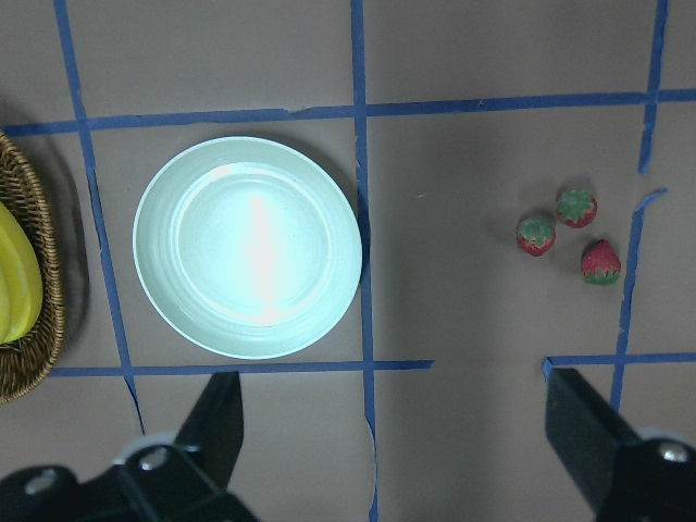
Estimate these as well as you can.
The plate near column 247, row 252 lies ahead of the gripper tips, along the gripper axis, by 0.30 m.
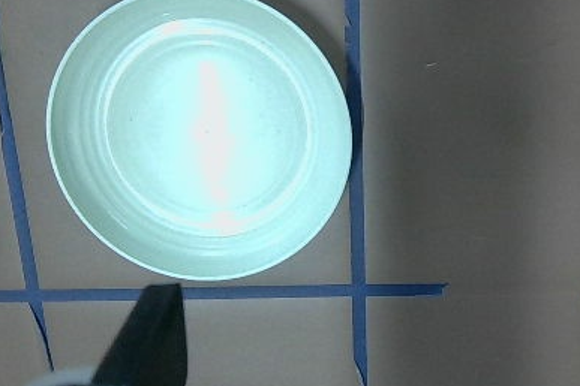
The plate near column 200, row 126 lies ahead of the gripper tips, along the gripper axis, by 0.31 m.
